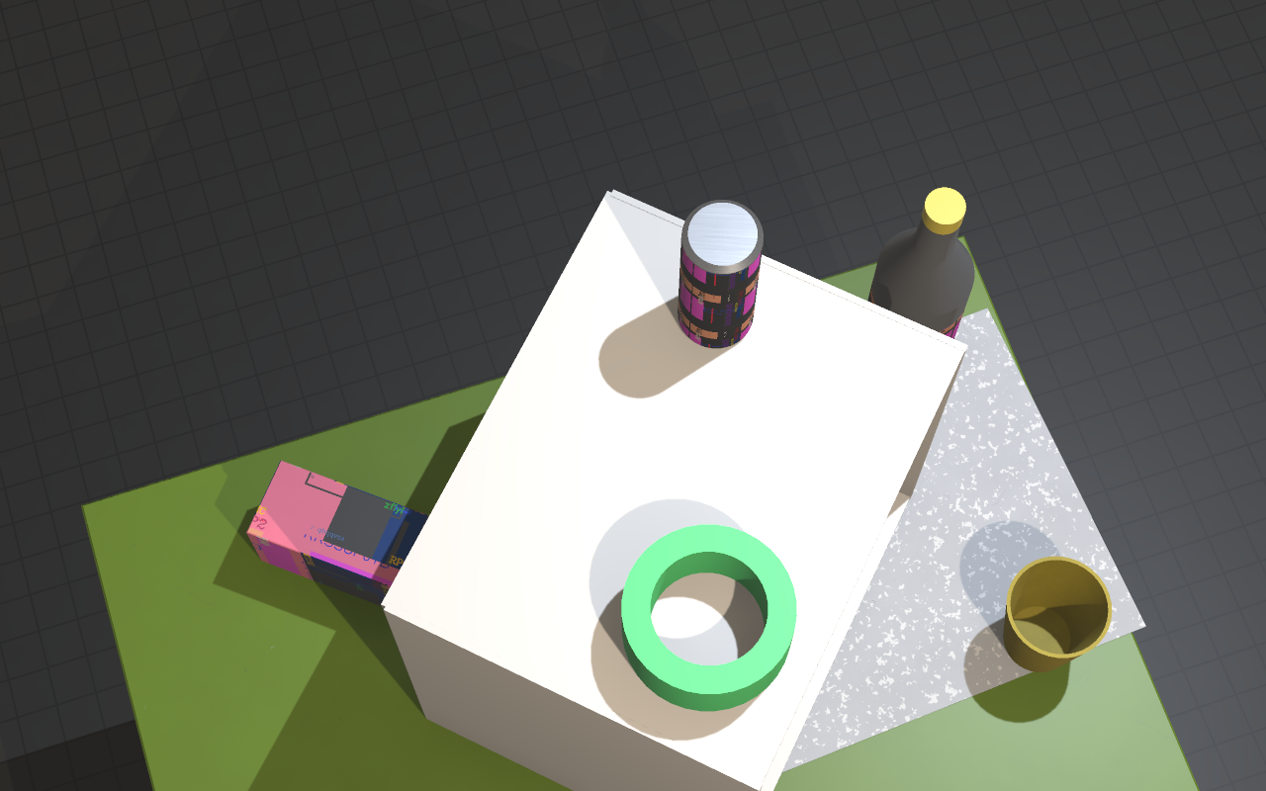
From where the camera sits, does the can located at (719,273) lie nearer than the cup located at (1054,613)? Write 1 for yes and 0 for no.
1

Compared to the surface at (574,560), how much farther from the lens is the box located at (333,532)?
0.27 m

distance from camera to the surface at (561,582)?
1.47 m

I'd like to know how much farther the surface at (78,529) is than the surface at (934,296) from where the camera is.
0.79 m

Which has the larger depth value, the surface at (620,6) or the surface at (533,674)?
the surface at (620,6)

